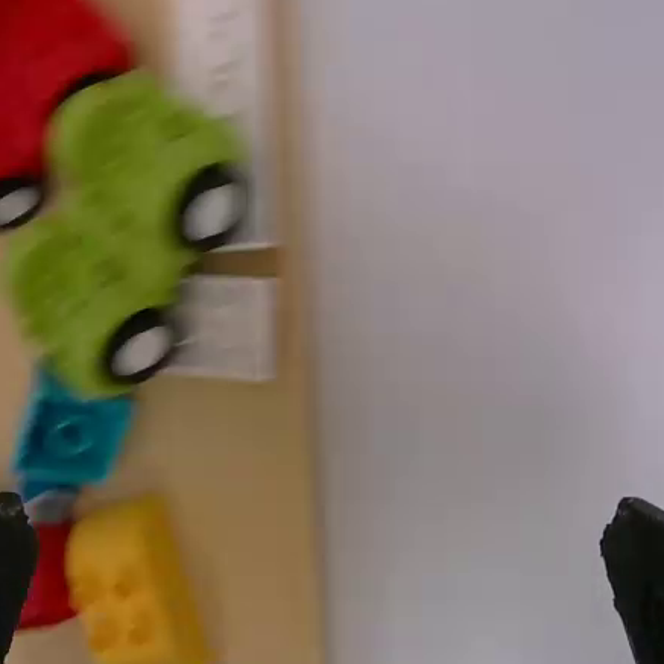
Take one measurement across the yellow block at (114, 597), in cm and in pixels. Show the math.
Real size ≈ 3.9 cm
Edge pixels: (75, 610), (187, 575)
Apparent size = sqrt((187 - 75)^2 + (610 - 575)^2) = 117 px
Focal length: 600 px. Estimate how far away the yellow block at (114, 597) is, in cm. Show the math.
Depth = focal length * real size / apparent size = 600 * 3.9 / 117 = 20.0 cm
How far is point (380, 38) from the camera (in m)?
0.18
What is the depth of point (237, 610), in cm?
20.8
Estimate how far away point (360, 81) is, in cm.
18.5
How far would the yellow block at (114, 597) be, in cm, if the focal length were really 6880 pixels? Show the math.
Depth = focal length * real size / apparent size = 6880 * 3.9 / 117 = 229.3 cm
